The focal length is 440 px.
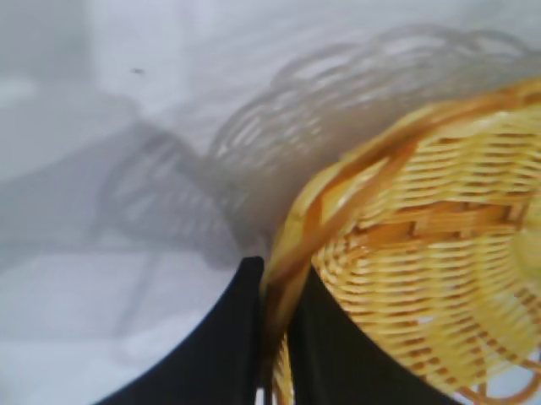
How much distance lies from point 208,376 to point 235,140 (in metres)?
0.143

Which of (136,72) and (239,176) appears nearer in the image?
(136,72)

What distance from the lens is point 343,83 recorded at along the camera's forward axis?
0.706 feet

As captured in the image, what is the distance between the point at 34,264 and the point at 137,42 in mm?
97

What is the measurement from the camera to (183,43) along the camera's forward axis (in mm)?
178

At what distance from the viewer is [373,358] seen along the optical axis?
0.245ft

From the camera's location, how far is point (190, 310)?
214mm

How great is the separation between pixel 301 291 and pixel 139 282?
0.121m

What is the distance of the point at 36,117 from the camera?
0.532 feet

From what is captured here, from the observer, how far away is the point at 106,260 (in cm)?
18.9

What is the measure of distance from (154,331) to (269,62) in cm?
13.6

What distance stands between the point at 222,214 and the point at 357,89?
0.300 feet

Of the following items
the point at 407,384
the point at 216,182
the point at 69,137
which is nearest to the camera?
the point at 407,384

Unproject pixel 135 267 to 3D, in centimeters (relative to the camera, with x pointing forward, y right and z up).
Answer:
(19.6, -6.3, -3.4)

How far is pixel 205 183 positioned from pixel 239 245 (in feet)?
0.123

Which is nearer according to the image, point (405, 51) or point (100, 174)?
point (100, 174)

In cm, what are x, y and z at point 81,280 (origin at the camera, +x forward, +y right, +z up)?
(18.7, -8.3, -3.8)

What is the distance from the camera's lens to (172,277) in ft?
0.673

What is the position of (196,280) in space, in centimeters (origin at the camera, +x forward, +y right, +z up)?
(21.1, -3.8, -4.3)

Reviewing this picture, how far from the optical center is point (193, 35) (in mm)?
179

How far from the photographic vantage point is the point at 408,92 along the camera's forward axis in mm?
233

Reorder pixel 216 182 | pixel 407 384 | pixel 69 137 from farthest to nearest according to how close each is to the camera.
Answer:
1. pixel 216 182
2. pixel 69 137
3. pixel 407 384

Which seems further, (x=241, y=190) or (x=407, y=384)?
(x=241, y=190)
